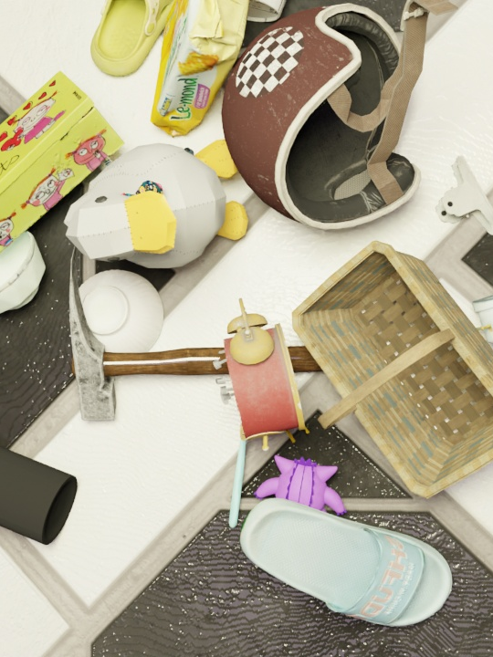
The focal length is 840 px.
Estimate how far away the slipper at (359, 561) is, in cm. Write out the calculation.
Opposite edges: (240, 534), (448, 596)
Physical size across the view ≈ 23.3 cm
Apparent size = √((448 − 240)² + (596 − 534)²) = 217 px
Distance from the camera = focal length × physical size ÷ apparent size = 840 × 23.3 ÷ 217 = 90.2 cm
